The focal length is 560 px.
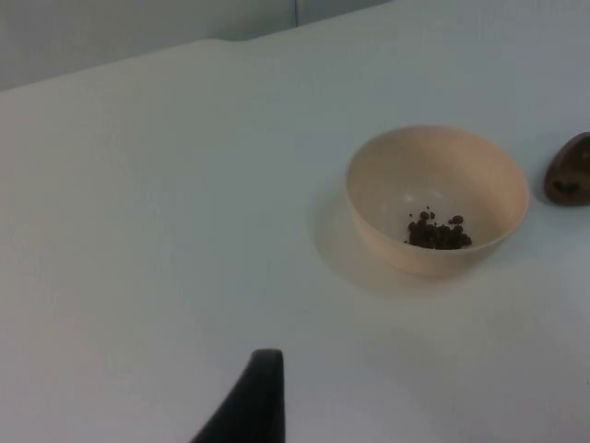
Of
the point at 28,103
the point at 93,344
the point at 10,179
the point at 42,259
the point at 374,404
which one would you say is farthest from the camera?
the point at 28,103

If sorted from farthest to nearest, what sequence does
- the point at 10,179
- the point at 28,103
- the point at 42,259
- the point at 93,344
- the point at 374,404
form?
the point at 28,103 → the point at 10,179 → the point at 42,259 → the point at 93,344 → the point at 374,404

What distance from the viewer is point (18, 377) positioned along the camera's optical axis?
1.430 feet

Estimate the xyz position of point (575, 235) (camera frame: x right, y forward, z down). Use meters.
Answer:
(0.247, 0.508, 0.004)

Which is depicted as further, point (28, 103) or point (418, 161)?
point (28, 103)

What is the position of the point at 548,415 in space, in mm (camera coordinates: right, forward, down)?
(177, 404, 130)

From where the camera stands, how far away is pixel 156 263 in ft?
1.652

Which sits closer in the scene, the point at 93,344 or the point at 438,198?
the point at 93,344

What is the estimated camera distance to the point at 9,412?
1.372ft

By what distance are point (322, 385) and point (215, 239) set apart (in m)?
0.172

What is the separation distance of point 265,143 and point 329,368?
26.9 centimetres

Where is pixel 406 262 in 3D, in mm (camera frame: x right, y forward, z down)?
(87, 458, 25)

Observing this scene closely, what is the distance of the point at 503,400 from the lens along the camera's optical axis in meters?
0.413

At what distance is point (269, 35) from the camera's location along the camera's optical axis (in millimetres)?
746

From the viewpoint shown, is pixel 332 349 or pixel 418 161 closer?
pixel 332 349

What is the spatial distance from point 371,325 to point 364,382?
1.96 inches

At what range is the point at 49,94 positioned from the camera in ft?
2.214

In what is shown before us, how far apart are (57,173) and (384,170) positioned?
0.333 m

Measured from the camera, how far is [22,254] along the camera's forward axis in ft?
1.689

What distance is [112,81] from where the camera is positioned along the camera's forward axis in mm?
689

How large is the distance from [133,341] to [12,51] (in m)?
0.407

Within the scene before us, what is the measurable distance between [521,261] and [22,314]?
0.424m

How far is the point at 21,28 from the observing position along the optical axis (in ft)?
2.100
